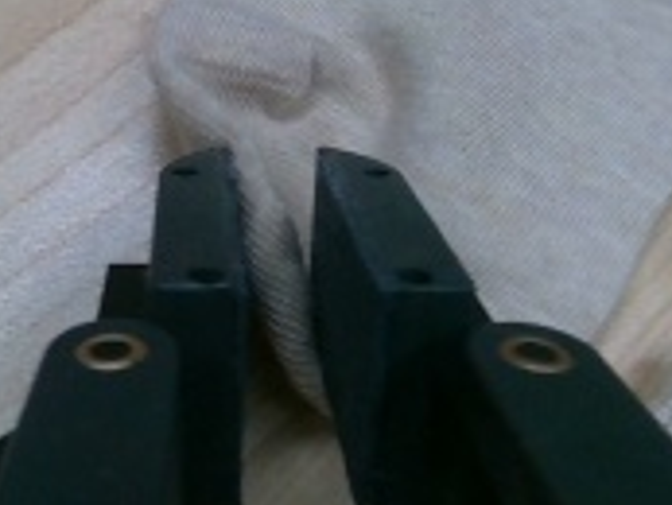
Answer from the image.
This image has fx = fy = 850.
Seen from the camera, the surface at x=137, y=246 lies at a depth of 11.5 centimeters.
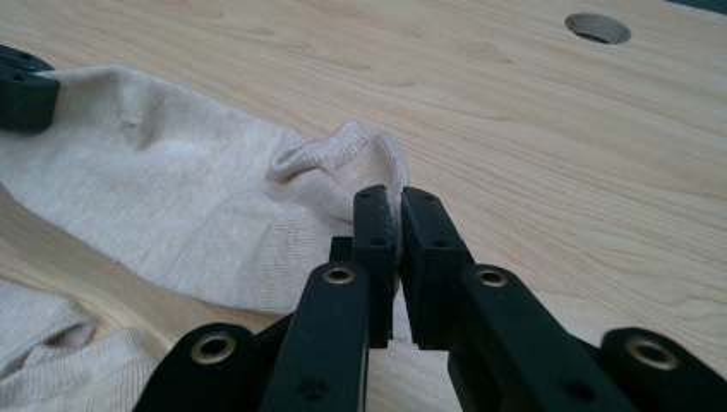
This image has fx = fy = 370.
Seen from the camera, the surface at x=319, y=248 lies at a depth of 10.6 centimeters.
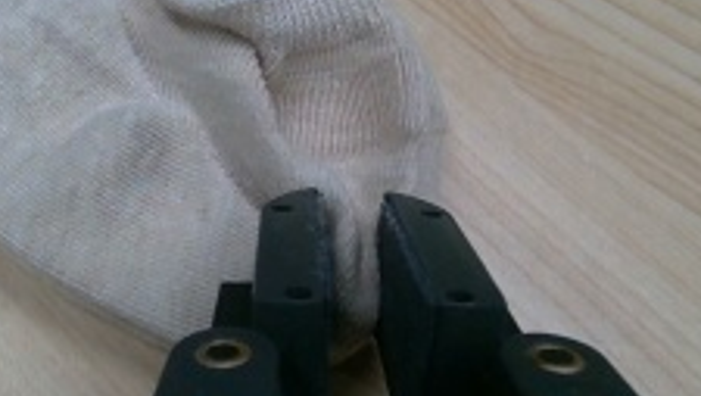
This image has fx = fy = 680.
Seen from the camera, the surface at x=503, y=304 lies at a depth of 7.4 centimeters.
